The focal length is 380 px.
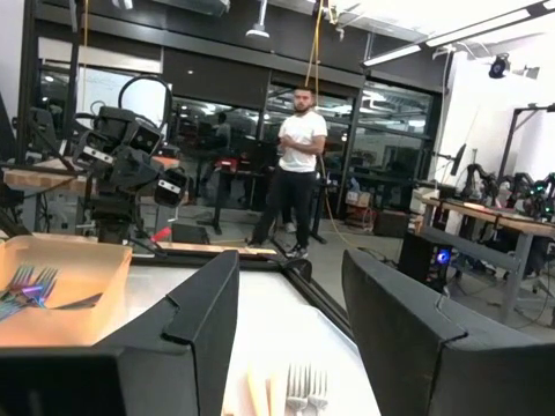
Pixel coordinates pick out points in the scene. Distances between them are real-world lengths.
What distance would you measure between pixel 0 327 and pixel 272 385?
0.293 metres

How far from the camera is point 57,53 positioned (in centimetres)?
345.9

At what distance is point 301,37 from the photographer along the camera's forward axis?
184.82 inches

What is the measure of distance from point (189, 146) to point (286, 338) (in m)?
4.005

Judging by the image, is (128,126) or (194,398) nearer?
(194,398)

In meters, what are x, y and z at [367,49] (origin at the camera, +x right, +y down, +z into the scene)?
(1.185, -2.107, 5.018)

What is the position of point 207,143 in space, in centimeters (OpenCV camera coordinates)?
(-81.5, -74.8, 437.3)

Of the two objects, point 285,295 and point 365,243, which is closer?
point 285,295

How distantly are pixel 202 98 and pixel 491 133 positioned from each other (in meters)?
3.394

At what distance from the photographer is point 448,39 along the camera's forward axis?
434.7 cm

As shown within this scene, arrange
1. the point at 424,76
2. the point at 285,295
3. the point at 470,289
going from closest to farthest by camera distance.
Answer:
the point at 285,295, the point at 470,289, the point at 424,76

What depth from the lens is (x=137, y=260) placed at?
2.446ft

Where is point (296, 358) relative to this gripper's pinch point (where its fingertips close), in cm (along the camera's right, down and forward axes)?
(1.8, 18.0, 38.8)

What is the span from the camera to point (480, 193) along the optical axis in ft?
10.285

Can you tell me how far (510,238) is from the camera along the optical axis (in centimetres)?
315.3

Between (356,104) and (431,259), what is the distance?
243.5 centimetres

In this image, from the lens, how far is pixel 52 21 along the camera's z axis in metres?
3.421

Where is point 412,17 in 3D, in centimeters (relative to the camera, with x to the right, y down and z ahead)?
(160.6, -227.0, 452.1)

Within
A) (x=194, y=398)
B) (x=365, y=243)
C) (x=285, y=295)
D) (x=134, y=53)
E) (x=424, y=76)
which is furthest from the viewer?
(x=424, y=76)

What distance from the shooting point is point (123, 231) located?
72.3 cm

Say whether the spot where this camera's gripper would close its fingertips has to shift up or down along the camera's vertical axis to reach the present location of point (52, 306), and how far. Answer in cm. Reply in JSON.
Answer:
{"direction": "down", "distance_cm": 12.6}

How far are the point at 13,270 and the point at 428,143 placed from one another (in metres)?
5.486

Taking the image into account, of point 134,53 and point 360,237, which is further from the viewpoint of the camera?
point 360,237

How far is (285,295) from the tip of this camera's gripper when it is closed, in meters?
0.625

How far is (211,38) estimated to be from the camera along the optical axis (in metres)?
4.332

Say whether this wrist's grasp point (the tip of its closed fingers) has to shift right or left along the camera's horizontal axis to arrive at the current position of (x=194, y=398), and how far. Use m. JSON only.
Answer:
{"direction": "left", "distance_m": 0.020}

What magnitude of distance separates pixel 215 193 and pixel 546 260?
3256 mm
